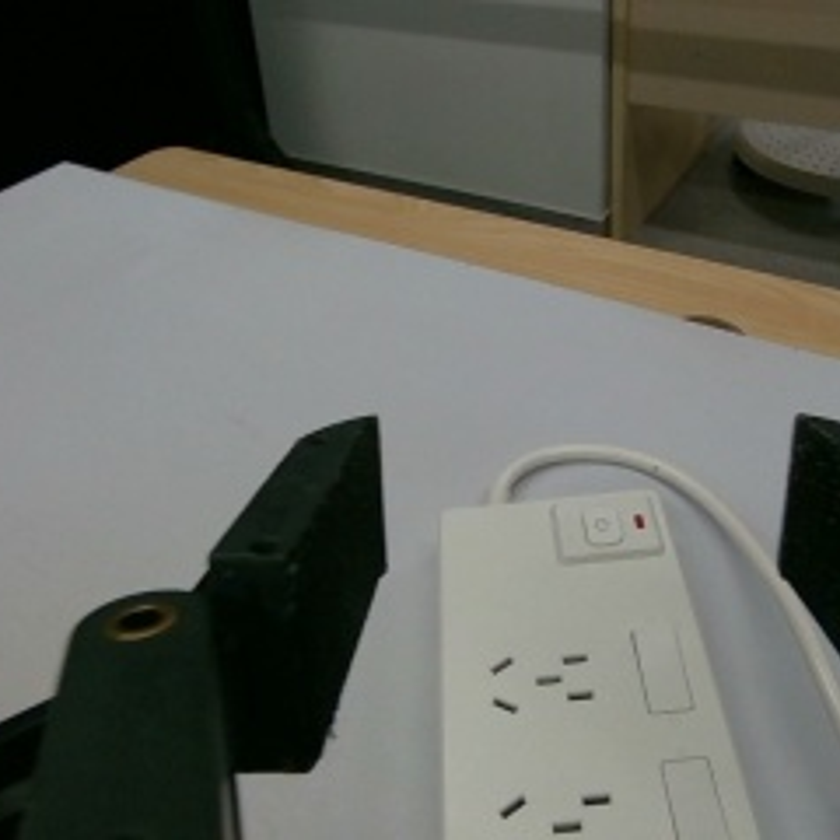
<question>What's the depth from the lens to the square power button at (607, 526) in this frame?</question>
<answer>about 278 mm</answer>
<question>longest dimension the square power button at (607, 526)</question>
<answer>about 37 mm</answer>
